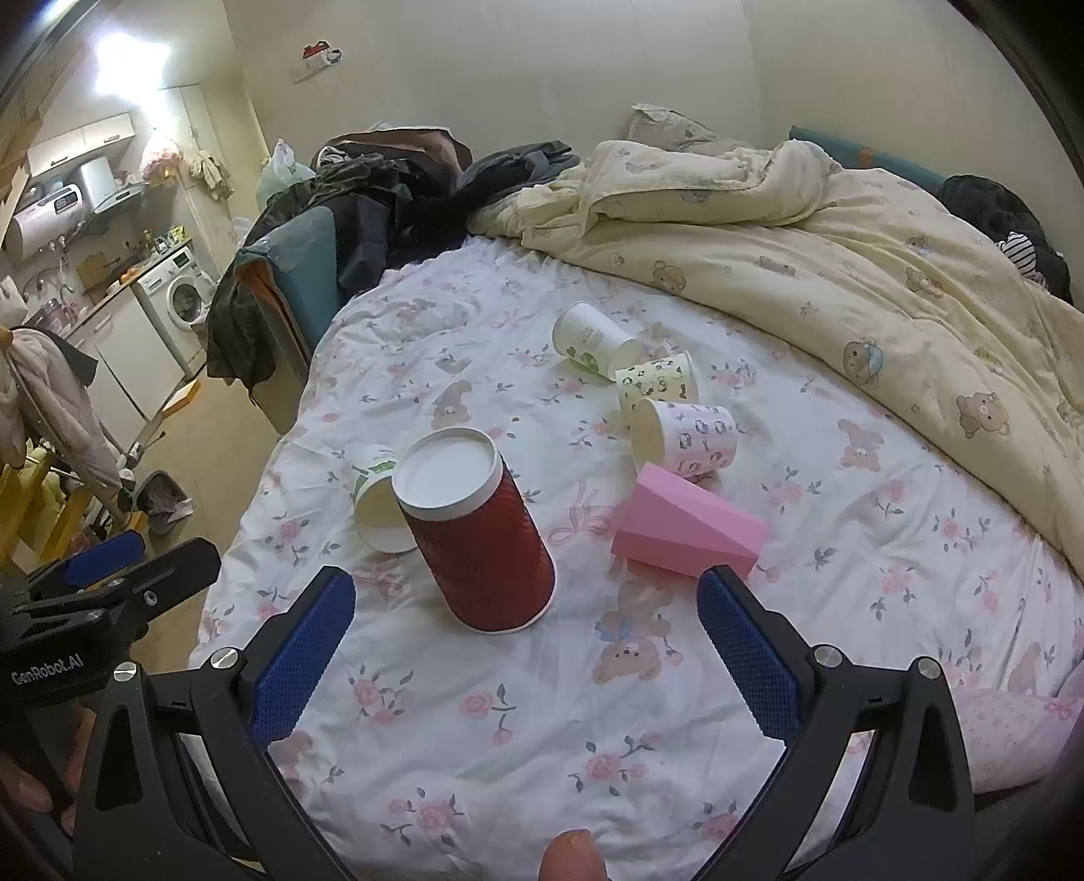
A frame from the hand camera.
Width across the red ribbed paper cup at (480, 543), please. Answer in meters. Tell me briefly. The red ribbed paper cup at (480, 543) measures 0.063 meters across.
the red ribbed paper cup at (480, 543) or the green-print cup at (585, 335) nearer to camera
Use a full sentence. When the red ribbed paper cup at (480, 543) and the green-print cup at (585, 335) are compared by distance to the camera, the closer is the red ribbed paper cup.
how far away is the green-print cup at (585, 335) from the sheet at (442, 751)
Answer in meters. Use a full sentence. The green-print cup at (585, 335) lies at a distance from the sheet at (442, 751) of about 0.396 meters.
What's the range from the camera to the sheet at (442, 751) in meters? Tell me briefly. The depth of the sheet at (442, 751) is 0.205 meters.
